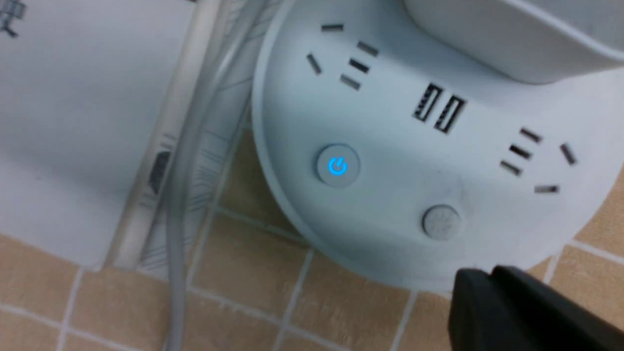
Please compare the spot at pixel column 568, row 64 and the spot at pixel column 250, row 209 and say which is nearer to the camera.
the spot at pixel column 568, row 64

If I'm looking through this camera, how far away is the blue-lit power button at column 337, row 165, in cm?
15.8 centimetres

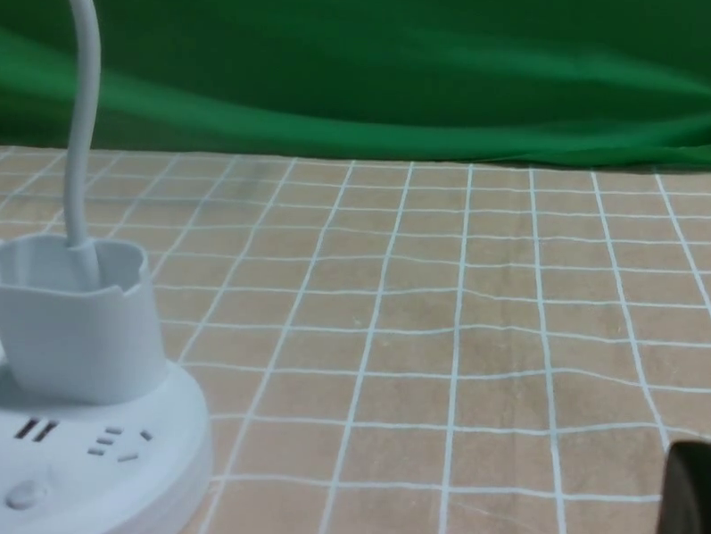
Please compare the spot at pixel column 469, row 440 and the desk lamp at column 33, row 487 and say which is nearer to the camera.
the desk lamp at column 33, row 487

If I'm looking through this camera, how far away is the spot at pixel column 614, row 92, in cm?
63.6 centimetres

